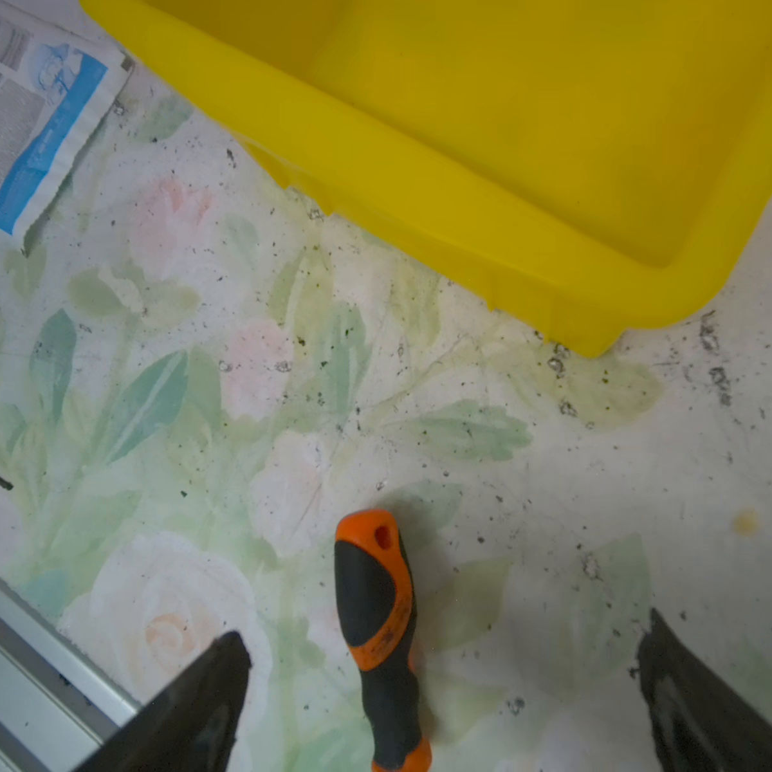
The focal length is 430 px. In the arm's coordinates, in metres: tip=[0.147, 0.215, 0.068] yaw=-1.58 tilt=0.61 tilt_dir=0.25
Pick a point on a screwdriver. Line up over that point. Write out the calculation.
Screwdriver: pixel (376, 604)
Spot straight below the gripper: (470, 576)
Gap right in the image ≈ -0.026 m
Gap up in the image ≈ -0.003 m
Image right, in the arm's axes = (cos(yaw), sin(yaw)) = (cos(-1.58), sin(-1.58)) = (-0.009, -1.000)
Image up, in the arm's axes = (-sin(yaw), cos(yaw)) = (1.000, -0.009)
Move = gap right × image right + gap up × image up = -0.026 × (-0.009, -1.000) + (-0.003) × (1.000, -0.009) = (-0.003, 0.026) m
Goal = tip + move = (0.147, 0.215) + (-0.003, 0.026) = (0.144, 0.241) m
Length of the move = √((-0.003)² + 0.026²) = 0.026 m
Lined up before moving (within 0.02 m)? 0.026 ≥ 0.02, so no
